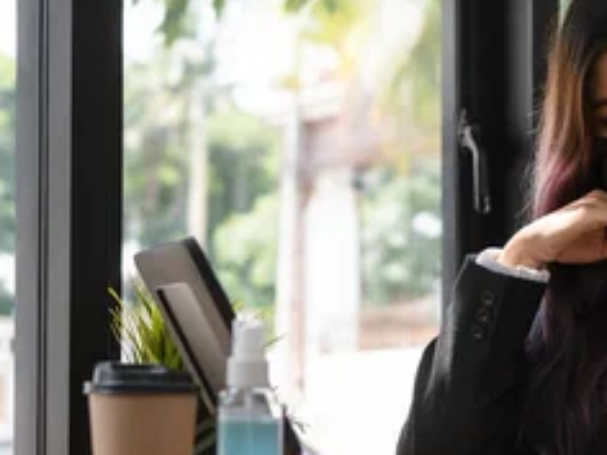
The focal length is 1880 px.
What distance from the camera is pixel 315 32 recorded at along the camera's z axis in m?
2.82

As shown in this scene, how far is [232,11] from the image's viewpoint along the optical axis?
259 cm

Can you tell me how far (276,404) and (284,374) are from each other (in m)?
1.25

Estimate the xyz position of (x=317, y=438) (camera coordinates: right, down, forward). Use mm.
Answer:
(22, 319, 2857)

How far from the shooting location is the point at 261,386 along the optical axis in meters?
1.50

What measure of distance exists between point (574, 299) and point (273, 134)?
0.96m

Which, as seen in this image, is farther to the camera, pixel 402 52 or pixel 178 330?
pixel 402 52

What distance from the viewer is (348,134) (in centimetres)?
327

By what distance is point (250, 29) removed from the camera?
104 inches

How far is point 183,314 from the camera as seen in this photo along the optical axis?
1.79m

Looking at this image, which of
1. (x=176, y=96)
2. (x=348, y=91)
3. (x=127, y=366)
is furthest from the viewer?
(x=348, y=91)

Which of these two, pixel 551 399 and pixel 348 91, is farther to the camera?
pixel 348 91

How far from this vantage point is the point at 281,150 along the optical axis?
307cm

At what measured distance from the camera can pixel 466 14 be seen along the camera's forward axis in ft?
9.22

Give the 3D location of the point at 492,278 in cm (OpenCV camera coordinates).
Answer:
(21, 6, 205)

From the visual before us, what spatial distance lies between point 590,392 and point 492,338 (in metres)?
0.13

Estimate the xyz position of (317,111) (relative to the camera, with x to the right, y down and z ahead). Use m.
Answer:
(0.02, -0.19, 3.16)

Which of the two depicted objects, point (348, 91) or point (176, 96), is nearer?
point (176, 96)

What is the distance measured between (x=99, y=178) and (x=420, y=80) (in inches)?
32.0

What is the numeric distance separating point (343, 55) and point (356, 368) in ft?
1.61

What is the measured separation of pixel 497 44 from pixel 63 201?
0.83 m

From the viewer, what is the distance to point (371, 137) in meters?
3.26

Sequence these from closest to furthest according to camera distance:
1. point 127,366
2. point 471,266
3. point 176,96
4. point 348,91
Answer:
point 127,366
point 471,266
point 176,96
point 348,91
